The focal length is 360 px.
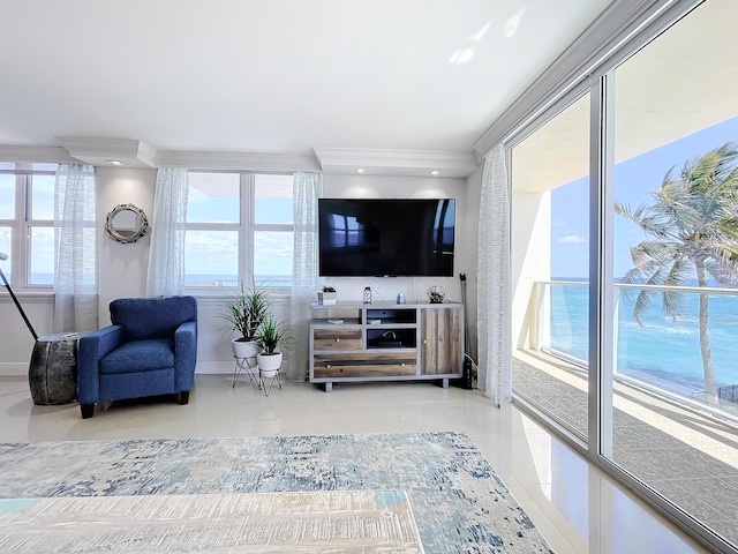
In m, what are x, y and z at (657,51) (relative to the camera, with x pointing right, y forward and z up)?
(1.64, 2.03, 1.28)

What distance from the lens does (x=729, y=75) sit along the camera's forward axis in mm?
2057

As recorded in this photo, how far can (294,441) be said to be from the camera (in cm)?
246

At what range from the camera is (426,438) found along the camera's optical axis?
2.52m

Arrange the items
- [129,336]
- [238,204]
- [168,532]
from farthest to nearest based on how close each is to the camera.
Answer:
[238,204]
[129,336]
[168,532]

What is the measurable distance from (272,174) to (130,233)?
171cm

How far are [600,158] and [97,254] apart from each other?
4.82 m

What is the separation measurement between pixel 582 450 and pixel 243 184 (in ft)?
13.3

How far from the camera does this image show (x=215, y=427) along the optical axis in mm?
2684

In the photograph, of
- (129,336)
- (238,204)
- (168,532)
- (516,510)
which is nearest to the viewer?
(168,532)

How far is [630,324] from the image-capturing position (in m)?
2.60

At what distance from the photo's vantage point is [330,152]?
147 inches

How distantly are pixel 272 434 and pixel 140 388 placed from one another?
128cm

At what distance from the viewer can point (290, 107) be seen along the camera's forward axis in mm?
2844

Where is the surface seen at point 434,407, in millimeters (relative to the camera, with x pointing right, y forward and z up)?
(568, 3107, -1141)

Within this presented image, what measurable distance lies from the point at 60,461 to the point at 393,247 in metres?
3.13

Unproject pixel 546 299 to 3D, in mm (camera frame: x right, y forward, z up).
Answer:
(2493, 5020, -317)

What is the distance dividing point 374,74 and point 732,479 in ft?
10.1

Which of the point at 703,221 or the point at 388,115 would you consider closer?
the point at 703,221

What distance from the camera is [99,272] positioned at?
4.00m

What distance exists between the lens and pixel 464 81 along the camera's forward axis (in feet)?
8.00

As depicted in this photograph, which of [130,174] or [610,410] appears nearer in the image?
[610,410]

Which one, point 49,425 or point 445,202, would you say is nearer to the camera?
point 49,425
